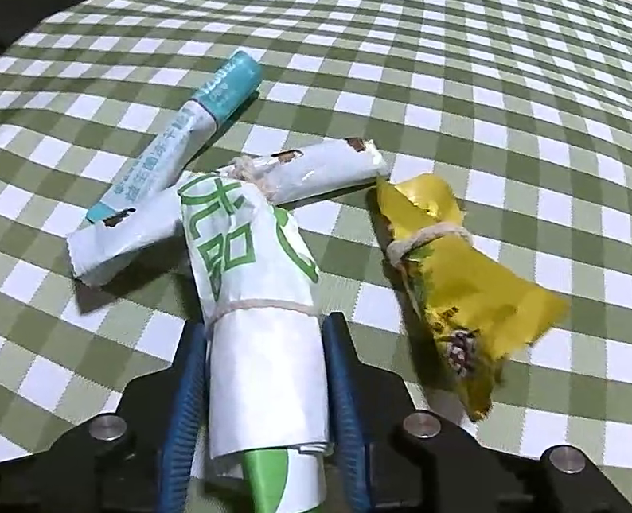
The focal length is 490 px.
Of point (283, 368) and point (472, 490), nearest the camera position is point (472, 490).
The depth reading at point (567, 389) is thirteen centimetres.
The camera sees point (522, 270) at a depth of fifteen centimetres.
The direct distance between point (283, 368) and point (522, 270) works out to ten centimetres.
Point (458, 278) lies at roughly thirteen centimetres from the camera.
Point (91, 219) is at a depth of sixteen centimetres.
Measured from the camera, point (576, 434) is twelve centimetres away.
